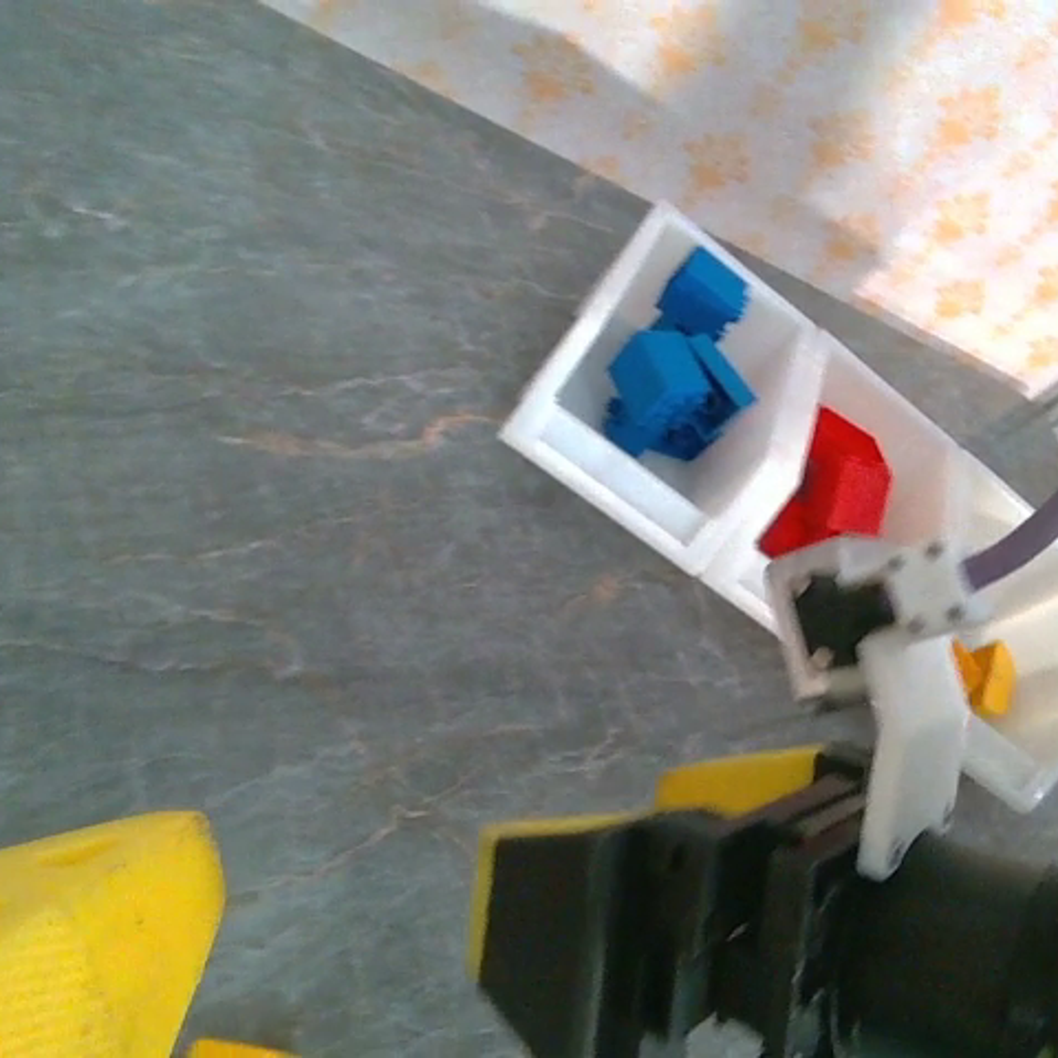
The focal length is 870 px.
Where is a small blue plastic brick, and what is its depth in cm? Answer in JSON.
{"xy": [704, 298], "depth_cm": 48.1}
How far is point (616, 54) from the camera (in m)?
0.581
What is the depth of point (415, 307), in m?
0.453
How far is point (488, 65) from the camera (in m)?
0.576
